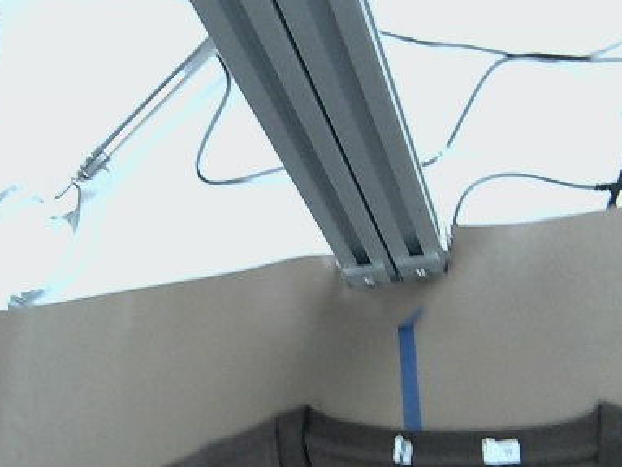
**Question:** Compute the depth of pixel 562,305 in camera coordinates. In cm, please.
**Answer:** 44.3 cm

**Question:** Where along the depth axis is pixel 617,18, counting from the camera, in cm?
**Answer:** 66.5 cm

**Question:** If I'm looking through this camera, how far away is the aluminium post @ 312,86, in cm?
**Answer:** 33.4 cm

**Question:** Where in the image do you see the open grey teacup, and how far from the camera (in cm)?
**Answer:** I'd need a view that shows the open grey teacup, and this one doesn't.

